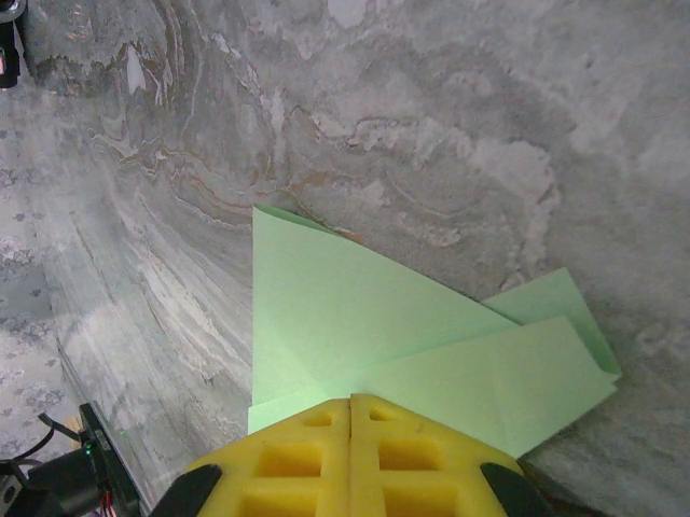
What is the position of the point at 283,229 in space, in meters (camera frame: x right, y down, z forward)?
(-0.016, -0.007, 0.105)

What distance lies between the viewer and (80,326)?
0.428m

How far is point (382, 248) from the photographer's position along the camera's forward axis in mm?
82

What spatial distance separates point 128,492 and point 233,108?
1.292 ft

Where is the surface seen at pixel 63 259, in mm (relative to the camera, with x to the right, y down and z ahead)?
(-294, 0, 433)

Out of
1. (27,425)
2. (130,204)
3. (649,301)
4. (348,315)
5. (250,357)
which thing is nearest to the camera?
(649,301)

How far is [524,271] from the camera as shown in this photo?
6.1 centimetres

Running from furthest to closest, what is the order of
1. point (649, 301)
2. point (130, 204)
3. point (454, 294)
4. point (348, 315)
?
point (130, 204), point (348, 315), point (454, 294), point (649, 301)

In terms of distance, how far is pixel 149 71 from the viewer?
0.156 m

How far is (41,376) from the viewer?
646 millimetres

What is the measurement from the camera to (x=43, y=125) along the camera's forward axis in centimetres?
36.9

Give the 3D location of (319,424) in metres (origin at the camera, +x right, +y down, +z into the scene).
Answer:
(-0.005, 0.032, 0.080)

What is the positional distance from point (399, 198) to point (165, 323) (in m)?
0.162

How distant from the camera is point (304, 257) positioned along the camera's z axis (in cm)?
10.0

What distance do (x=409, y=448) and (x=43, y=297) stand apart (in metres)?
0.734

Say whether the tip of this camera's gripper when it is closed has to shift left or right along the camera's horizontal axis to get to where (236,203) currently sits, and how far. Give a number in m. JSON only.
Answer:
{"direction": "left", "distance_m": 0.033}

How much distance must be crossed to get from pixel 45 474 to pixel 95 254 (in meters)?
0.254

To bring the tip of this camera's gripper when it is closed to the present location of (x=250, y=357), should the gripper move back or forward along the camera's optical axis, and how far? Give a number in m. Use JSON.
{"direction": "forward", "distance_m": 0.042}

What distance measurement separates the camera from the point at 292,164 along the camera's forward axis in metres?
0.099

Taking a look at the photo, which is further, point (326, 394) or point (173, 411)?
point (173, 411)

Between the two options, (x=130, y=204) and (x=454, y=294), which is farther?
(x=130, y=204)

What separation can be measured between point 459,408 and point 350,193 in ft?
0.149

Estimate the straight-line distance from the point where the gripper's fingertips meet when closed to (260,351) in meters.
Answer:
0.041

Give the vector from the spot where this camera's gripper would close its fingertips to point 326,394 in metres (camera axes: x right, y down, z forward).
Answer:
(-0.006, -0.002, 0.009)

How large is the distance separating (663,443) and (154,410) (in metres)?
0.261

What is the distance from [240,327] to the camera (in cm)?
13.7

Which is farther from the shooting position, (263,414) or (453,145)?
(263,414)
